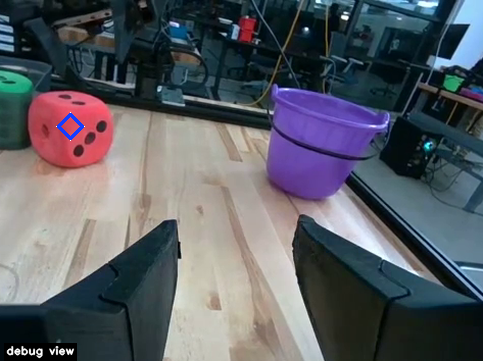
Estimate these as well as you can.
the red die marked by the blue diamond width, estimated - 10.7 centimeters.
